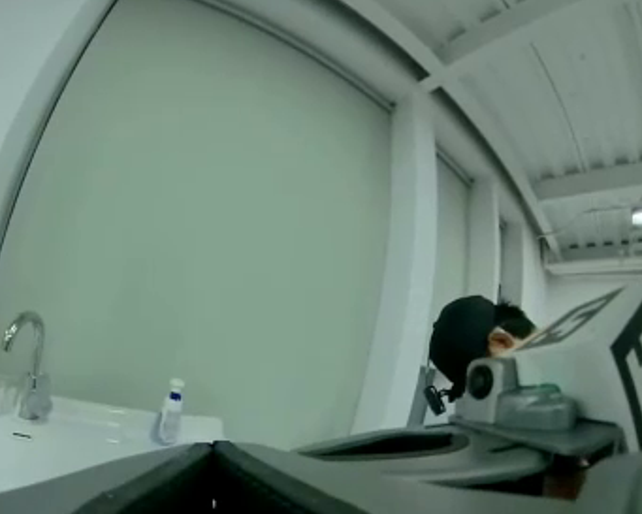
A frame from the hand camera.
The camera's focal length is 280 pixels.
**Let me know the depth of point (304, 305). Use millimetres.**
~1125 millimetres

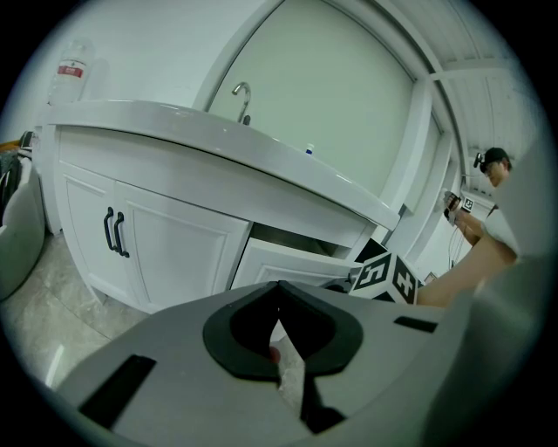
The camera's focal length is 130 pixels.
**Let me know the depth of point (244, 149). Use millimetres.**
~154 millimetres

